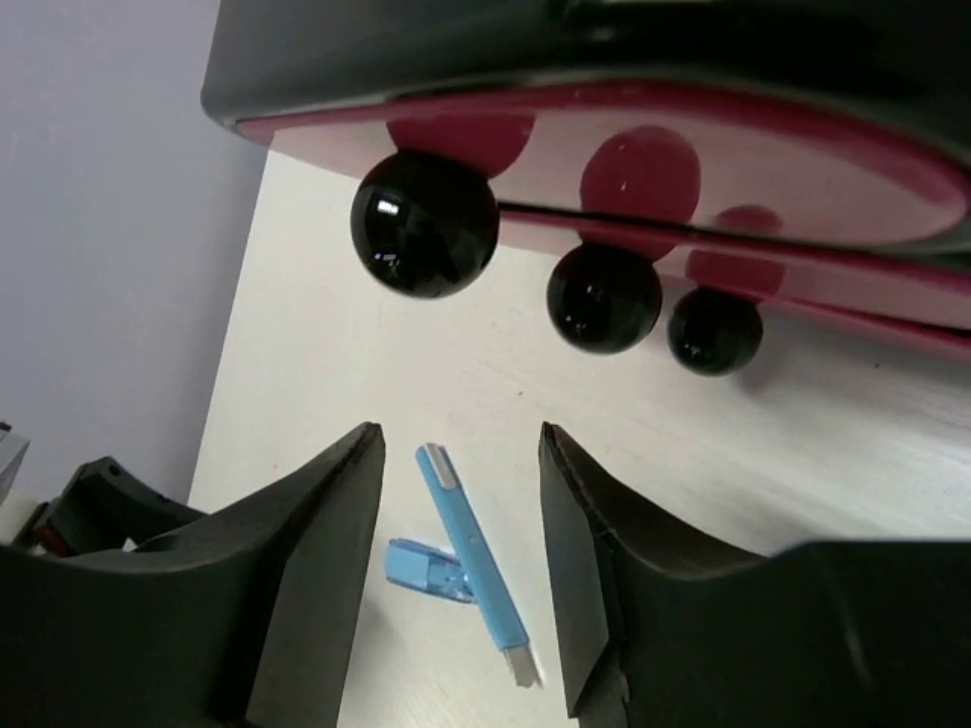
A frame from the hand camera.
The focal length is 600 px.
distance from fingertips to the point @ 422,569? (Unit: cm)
roughly 21.9 centimeters
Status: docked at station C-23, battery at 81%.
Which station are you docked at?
I am docked at station C-23.
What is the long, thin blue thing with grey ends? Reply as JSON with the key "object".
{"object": "slim blue stick with grey ends"}
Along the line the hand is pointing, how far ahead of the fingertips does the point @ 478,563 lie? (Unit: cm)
roughly 3.7 centimeters
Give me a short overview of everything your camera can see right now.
Two dark gripper fingers reach in from the bottom of the view, with a thin blue stick with grey ends and a small blue piece lying on a pale surface between and beyond them. Above, three glossy black balls sit in a row along the underside of a dark object with a reddish-pink, shiny face. A plain greyish area fills the left side, with part of another dark object at the lower left.
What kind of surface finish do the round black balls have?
Smooth and glossy, with bright reflections
